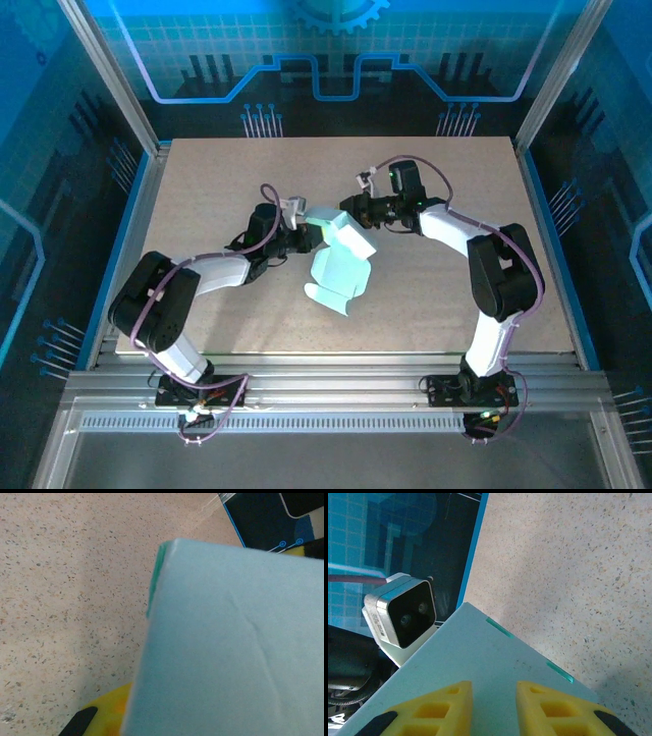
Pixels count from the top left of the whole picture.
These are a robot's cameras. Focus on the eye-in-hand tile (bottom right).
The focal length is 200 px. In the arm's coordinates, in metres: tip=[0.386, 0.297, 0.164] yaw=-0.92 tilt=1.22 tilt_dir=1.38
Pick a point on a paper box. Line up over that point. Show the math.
Paper box: pixel (480, 655)
Going straight down, the gripper lands at: (568, 687)
Gap right in the picture ≈ -0.012 m
Gap up in the picture ≈ 0.018 m
Picture right, in the arm's axes = (cos(yaw), sin(yaw)) = (cos(-0.92), sin(-0.92)) = (0.606, -0.796)
Picture up, in the arm's axes = (-sin(yaw), cos(yaw)) = (0.796, 0.606)
Move = gap right × picture right + gap up × picture up = -0.012 × (0.606, -0.796) + 0.018 × (0.796, 0.606) = (0.007, 0.020) m
Goal = tip + move = (0.386, 0.297) + (0.007, 0.020) = (0.393, 0.317) m
Length of the move = √(0.007² + 0.020²) = 0.021 m
Lined up before moving (within 0.02 m)? 0.021 ≥ 0.02, so no
